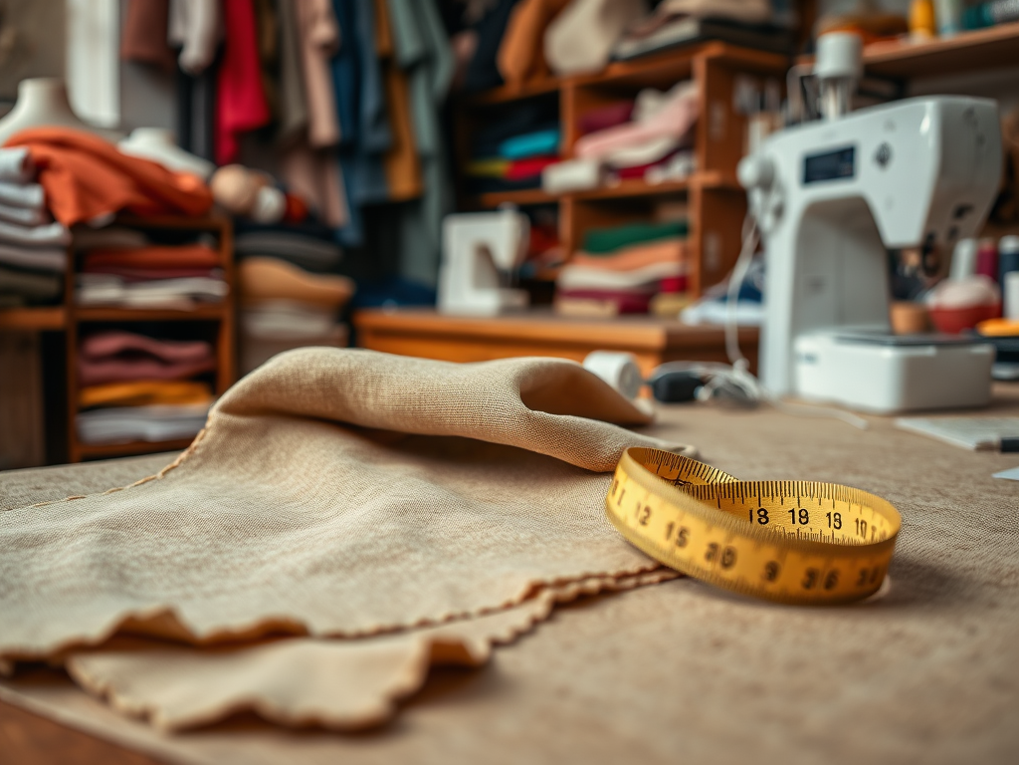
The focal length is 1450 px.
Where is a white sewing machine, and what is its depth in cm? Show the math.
Pixel: (852, 232)
Endpoints: (855, 407), (858, 43)
Apparent span = √((858 − 855)² + (407 − 43)²) = 364 px
Physical span ≈ 36.0 cm
Distance from the camera = focal length × physical span / apparent span = 1450 × 36.0 / 364 = 143.4 cm
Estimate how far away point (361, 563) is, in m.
0.935
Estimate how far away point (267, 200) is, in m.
2.273
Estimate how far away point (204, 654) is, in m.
0.865
